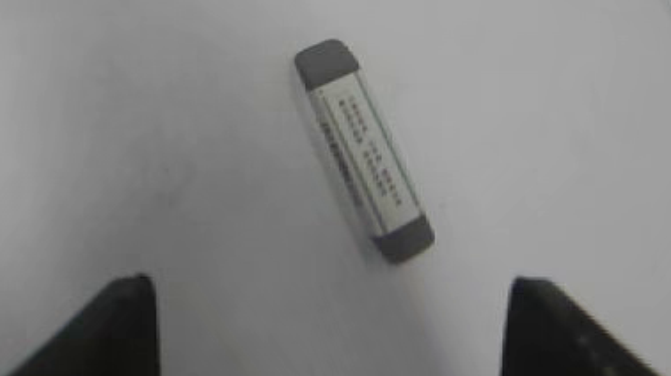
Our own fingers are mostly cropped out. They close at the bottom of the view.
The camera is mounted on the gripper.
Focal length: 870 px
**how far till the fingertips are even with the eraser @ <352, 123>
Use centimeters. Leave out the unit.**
13.0

